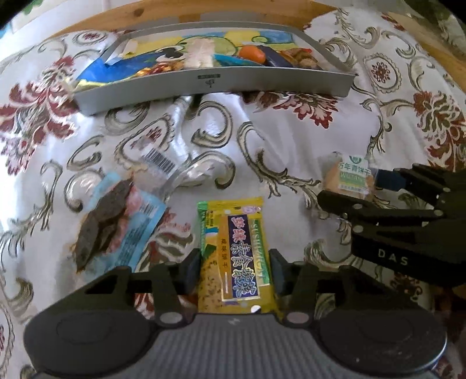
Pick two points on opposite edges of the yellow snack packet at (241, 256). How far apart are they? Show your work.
Actual span ≈ 4.3 cm
Endpoints: (203, 259), (268, 254)
Span in pixels = √((268 - 203)² + (259 - 254)²) = 65 px
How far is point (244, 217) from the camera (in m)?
0.164
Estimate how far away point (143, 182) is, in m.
0.162
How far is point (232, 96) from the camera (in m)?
0.216
